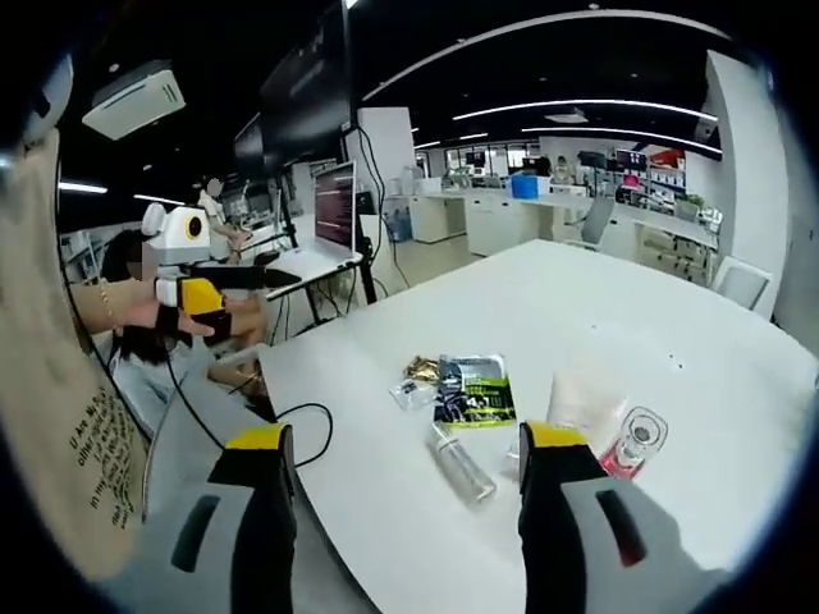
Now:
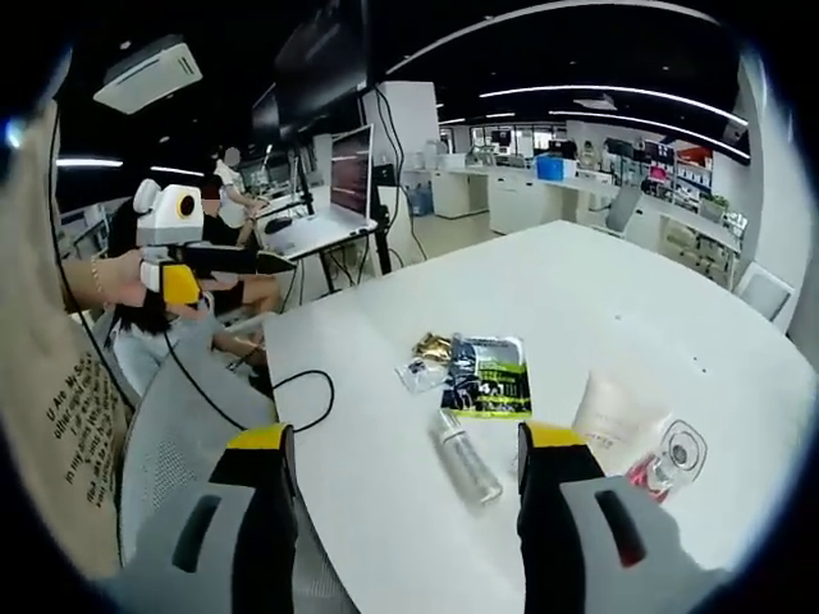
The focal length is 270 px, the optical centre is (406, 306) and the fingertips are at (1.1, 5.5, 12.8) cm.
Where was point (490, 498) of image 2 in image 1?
[485, 495]
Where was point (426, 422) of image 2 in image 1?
[422, 435]
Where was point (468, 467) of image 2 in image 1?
[463, 469]
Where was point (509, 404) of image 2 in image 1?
[495, 414]
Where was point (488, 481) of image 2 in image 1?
[481, 481]
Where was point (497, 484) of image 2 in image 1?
[490, 482]
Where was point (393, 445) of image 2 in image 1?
[393, 458]
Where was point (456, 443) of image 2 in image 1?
[450, 450]
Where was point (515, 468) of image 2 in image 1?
[512, 469]
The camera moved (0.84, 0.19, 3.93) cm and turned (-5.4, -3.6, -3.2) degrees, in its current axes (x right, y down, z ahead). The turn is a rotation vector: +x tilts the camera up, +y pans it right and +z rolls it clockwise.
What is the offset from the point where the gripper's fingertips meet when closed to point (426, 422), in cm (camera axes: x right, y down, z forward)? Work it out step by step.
In image 1: (422, 435)
Lens distortion: too large to triangulate
Depth by eye ≈ 30.9 cm
Right of the camera ≈ 2.4 cm
Down from the camera ≈ 14.2 cm
Offset = (right, down, depth) − fingertips = (2.4, 14.2, 30.9) − (1.1, 5.5, 12.8) = (1.3, 8.7, 18.1) cm
Would closing now pinch that exact spot? no
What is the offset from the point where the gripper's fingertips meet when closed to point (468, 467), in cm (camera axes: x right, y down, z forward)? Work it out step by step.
In image 1: (463, 469)
Lens distortion: too large to triangulate
Depth by eye ≈ 23.2 cm
Right of the camera ≈ 6.2 cm
Down from the camera ≈ 16.1 cm
Offset = (right, down, depth) − fingertips = (6.2, 16.1, 23.2) − (1.1, 5.5, 12.8) = (5.1, 10.6, 10.4) cm
Would closing now pinch that exact spot? no
